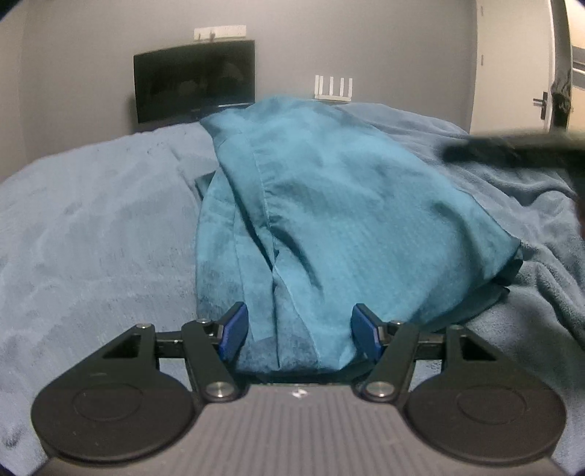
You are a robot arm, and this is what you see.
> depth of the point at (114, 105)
Close to 153.3 cm.
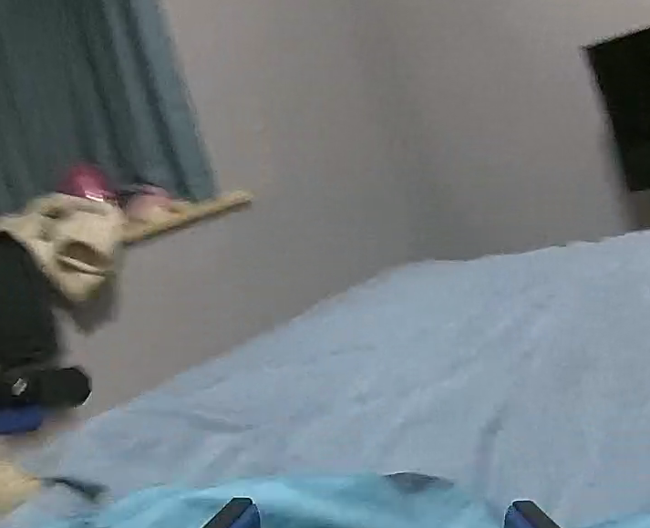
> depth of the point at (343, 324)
Close to 128.6 cm.
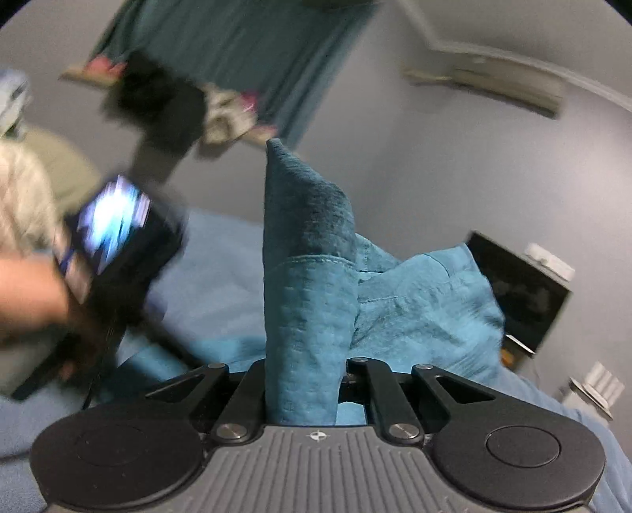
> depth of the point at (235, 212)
Close to 209.4 cm.
